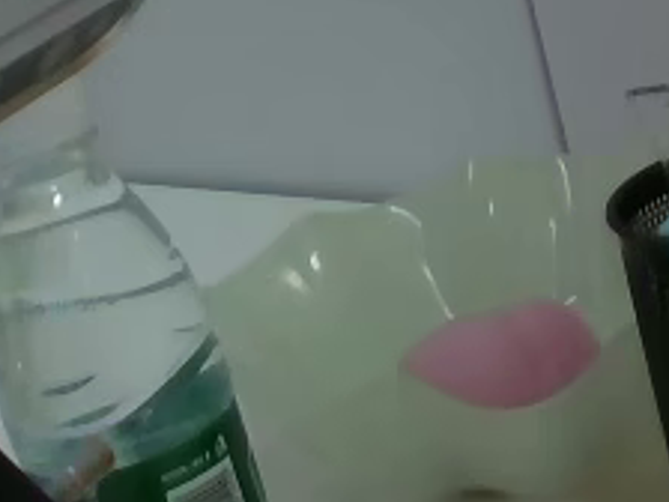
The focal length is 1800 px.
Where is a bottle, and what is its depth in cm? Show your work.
Pixel: (111, 389)
Edge pixels: (4, 414), (216, 339)
Size in the image = sqrt((216 - 4)^2 + (414 - 339)^2) = 225 px
Actual size ≈ 5.8 cm
Depth = focal length * actual size / size in the image = 1800 * 5.8 / 225 = 46.4 cm
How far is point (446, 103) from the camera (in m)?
0.822
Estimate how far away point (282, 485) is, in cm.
60.9
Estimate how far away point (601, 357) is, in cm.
50.1
